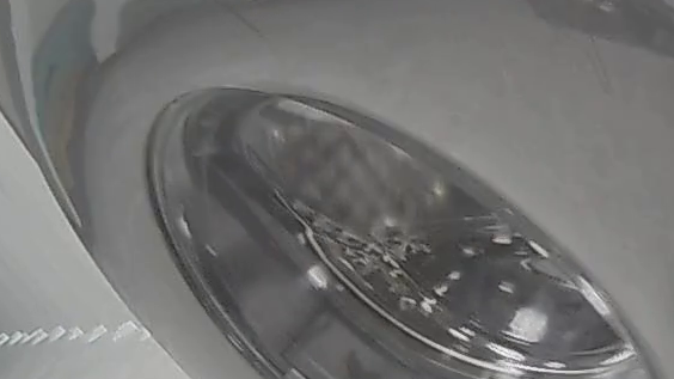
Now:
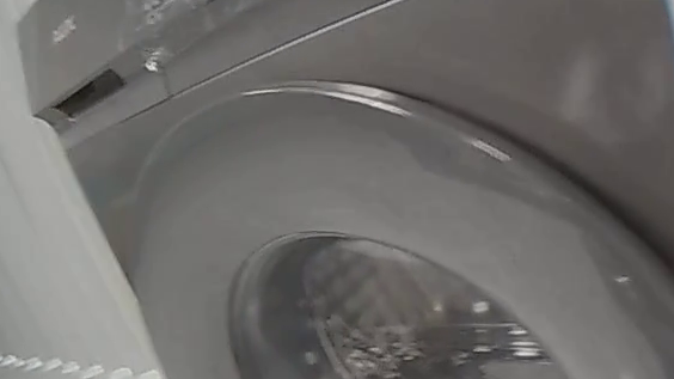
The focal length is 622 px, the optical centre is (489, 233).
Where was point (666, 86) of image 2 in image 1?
out of view
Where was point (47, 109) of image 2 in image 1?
out of view
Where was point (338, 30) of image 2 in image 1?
out of view
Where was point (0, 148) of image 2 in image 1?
out of view
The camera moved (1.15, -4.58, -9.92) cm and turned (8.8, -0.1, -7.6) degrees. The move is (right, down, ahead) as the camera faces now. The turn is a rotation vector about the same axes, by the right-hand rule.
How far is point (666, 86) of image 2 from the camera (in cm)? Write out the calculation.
Same point in image 1: out of view, so can't triangulate
Estimated depth ≈ 23.1 cm
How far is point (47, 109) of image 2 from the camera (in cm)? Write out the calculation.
Same point in image 1: out of view, so can't triangulate
Estimated depth ≈ 44.5 cm
